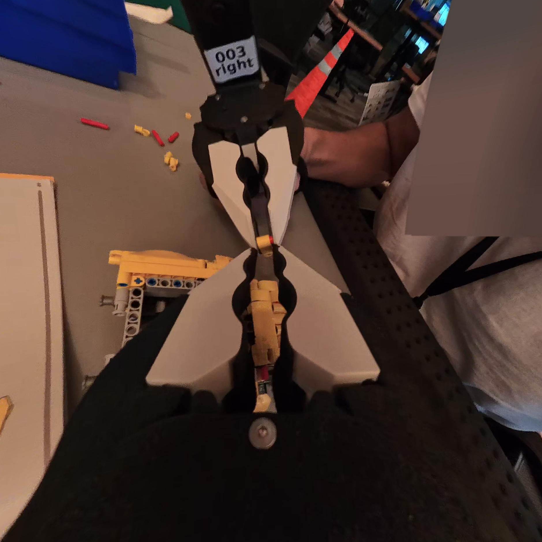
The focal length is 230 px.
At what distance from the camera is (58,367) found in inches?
5.41

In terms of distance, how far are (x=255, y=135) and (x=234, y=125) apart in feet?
0.064

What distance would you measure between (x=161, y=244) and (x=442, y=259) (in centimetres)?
34.0

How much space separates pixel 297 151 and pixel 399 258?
0.266 m

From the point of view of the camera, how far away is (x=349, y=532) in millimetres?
38

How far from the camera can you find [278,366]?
178mm

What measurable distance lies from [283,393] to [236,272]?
0.421 ft

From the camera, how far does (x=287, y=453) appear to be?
0.154ft

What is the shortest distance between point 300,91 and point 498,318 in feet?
7.717

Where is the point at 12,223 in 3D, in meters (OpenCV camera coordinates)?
(-0.191, -0.035, 0.170)

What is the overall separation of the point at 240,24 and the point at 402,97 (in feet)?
8.906

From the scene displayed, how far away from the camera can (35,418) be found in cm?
11.9

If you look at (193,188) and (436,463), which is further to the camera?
(193,188)

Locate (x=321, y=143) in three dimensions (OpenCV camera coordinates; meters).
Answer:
(0.070, -0.175, 0.322)

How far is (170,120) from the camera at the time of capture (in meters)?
0.314

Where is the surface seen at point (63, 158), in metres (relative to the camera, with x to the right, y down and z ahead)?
(-0.194, -0.105, 0.216)

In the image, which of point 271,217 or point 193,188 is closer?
point 271,217

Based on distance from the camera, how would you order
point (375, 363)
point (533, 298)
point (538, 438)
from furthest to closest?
point (538, 438), point (533, 298), point (375, 363)

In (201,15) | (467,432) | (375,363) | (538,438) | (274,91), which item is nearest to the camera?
(375,363)

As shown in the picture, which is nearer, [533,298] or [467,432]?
[533,298]

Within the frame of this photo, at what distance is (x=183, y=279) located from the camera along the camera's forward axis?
0.541 feet

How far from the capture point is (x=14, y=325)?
0.143 m

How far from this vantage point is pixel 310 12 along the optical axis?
2.740 ft
